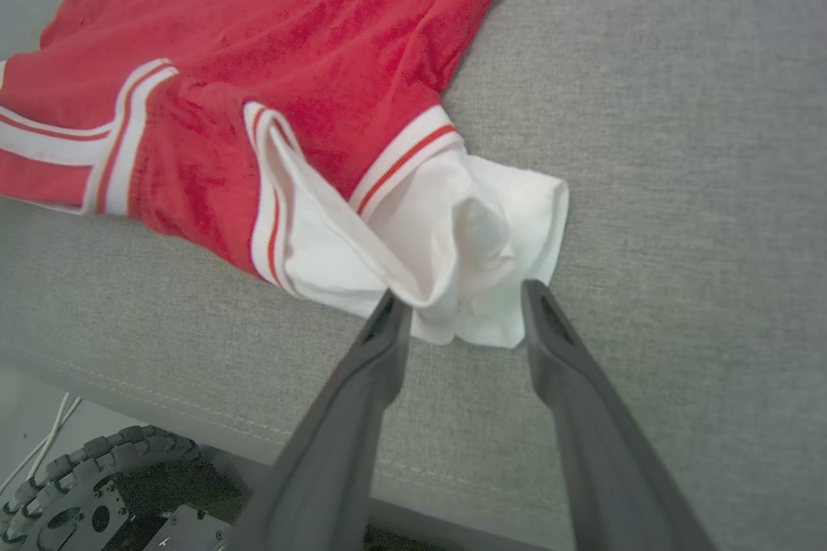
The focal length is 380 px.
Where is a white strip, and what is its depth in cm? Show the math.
Location: (118, 188)
Edge pixels: (108, 213), (159, 70)
Size in pixels = sqrt((159 - 108)^2 + (213 - 70)^2) = 152 px
Real size ≈ 7.0 cm
Depth = focal length * real size / size in pixels = 380 * 7.0 / 152 = 17.5 cm
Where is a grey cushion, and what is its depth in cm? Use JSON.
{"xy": [740, 117], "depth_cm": 13.2}
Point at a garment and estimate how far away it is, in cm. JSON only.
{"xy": [232, 119], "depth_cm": 13.9}
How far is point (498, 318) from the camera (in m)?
0.132
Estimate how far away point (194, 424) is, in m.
0.170
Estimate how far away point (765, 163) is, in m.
0.127
